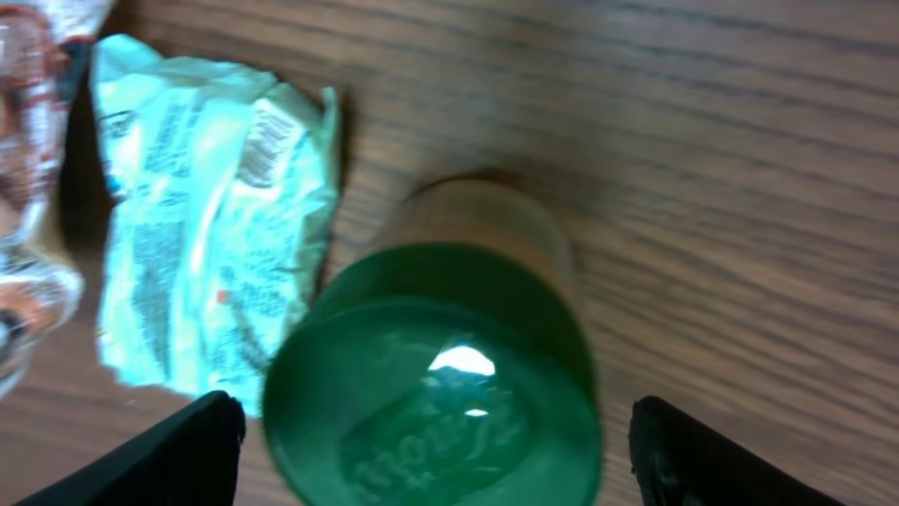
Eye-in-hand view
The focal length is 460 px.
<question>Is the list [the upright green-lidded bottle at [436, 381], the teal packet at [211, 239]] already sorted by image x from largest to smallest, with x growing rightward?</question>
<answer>Yes.</answer>
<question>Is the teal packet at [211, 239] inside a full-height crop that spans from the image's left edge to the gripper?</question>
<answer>Yes.</answer>
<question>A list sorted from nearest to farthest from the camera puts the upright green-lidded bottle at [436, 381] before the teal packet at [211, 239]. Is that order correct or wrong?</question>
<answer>Correct.</answer>
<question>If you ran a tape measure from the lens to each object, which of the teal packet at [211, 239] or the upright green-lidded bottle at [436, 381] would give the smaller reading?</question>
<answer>The upright green-lidded bottle.</answer>
